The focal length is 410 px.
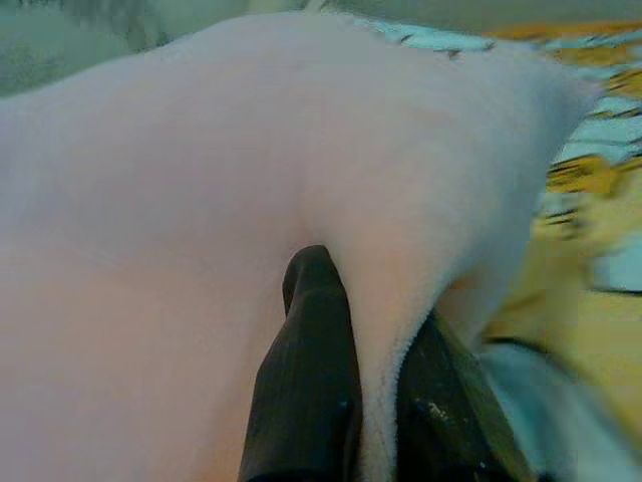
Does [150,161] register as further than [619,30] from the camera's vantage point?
No

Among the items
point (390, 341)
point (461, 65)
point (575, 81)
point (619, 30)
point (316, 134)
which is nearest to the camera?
point (390, 341)

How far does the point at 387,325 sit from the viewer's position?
6.2 cm

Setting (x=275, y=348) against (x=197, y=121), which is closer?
(x=275, y=348)

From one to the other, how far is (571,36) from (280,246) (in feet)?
3.951

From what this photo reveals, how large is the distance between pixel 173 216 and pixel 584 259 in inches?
11.47

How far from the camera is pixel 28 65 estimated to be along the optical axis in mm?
973

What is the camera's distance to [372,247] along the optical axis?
0.239 feet

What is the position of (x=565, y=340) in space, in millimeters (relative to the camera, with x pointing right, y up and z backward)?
(148, -61, -245)

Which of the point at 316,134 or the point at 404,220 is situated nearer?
the point at 404,220

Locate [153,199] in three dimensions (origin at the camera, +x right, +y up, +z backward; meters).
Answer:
(-0.054, 0.013, -0.133)

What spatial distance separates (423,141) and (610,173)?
43.4cm

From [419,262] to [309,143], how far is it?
0.205 ft

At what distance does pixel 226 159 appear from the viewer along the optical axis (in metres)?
0.129

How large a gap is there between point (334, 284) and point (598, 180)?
0.457 metres

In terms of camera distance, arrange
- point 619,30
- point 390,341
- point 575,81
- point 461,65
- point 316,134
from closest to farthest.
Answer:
point 390,341
point 316,134
point 461,65
point 575,81
point 619,30

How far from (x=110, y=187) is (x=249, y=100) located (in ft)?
0.183

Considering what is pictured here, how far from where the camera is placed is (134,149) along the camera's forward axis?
0.463ft

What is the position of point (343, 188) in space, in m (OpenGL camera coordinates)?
(0.006, 0.012, -0.095)

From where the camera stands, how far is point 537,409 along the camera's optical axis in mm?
221

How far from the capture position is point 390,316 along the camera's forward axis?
6.2cm

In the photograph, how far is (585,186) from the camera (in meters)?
0.413

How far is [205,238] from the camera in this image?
124mm
